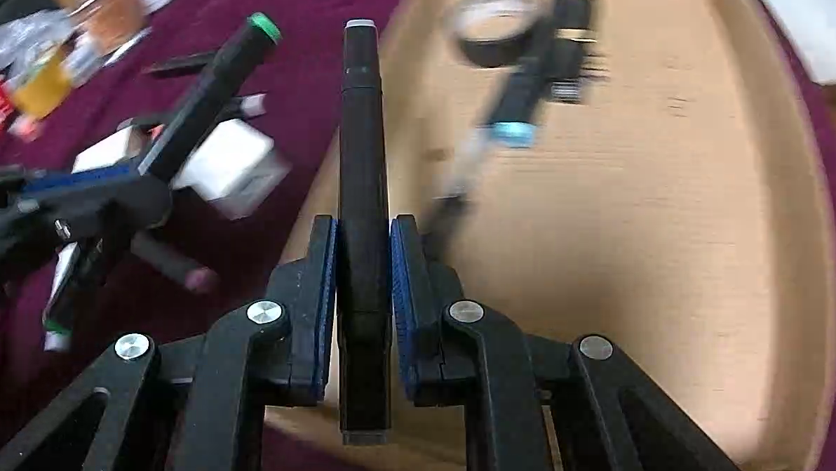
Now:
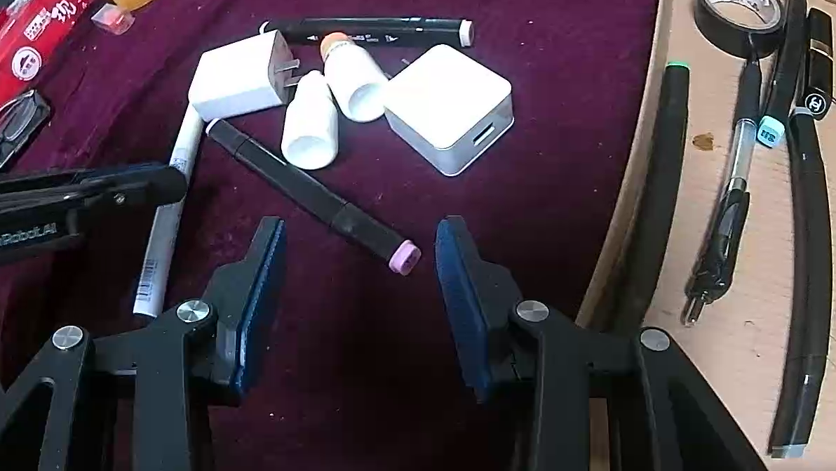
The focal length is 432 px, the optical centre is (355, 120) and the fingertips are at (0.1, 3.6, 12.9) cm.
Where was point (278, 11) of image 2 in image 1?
[140, 108]
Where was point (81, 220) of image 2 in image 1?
out of view
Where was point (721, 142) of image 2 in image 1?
[459, 151]
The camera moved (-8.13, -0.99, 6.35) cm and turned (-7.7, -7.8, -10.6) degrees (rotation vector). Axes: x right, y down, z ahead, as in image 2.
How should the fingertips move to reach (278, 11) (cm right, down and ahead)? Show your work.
Same point in image 1: (140, 108)
Lens distortion: too large to triangulate
Estimated depth ≈ 32.5 cm
Right of the camera ≈ -6.1 cm
Down from the camera ≈ -8.5 cm
From the fingertips = (right, down, depth) − fingertips = (-6.1, -8.5, 32.5) − (0.1, 3.6, 12.9) = (-6.2, -12.1, 19.6) cm
Between the fingers? no
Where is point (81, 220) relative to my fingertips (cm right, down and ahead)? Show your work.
Same point in image 1: out of view, so can't triangulate
Estimated depth ≈ 12.9 cm
Right of the camera ≈ -9.8 cm
Down from the camera ≈ 3.6 cm
From the fingertips = (right, down, depth) − fingertips = (-9.8, 3.6, 12.9) − (0.1, 3.6, 12.9) = (-9.9, 0.0, 0.0) cm
Between the fingers? no
